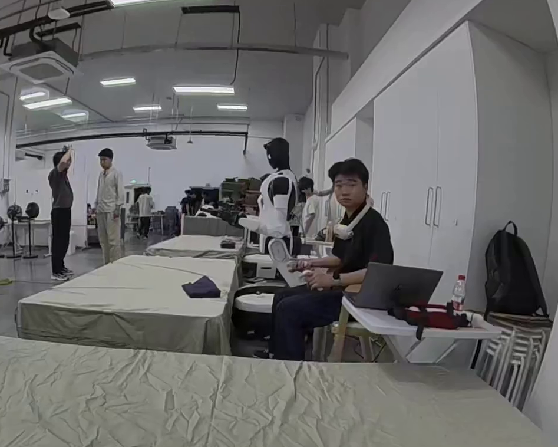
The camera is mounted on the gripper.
Estimate the distance that separates the spot at pixel (85,122) and the spot at pixel (79,35). (Unit: m)
I'd say 2.25 meters.

In this picture, how far from the camera is the spot at pixel (79,35)? (Unit: m)
About 5.58 meters from the camera.

Of the spot at pixel (85,122) and the spot at pixel (56,75), which is a longer way from the camera?
The spot at pixel (85,122) is more distant.

Pick the nearer of the spot at pixel (486,224) and the spot at pixel (65,33).
That's the spot at pixel (486,224).

